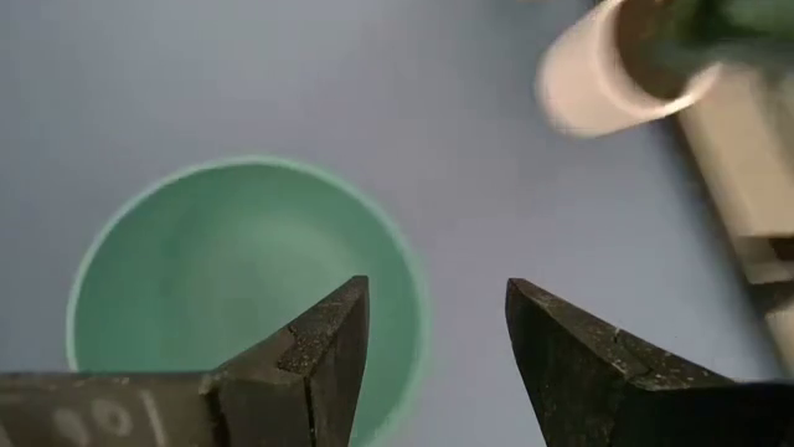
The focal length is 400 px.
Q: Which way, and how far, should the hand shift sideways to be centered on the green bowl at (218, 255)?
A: 11.2cm left
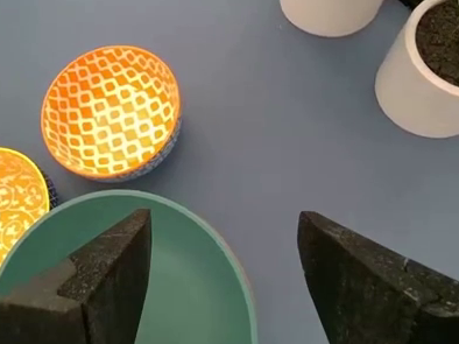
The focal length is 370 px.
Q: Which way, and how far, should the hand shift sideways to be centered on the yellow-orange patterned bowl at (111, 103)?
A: 8.9cm left
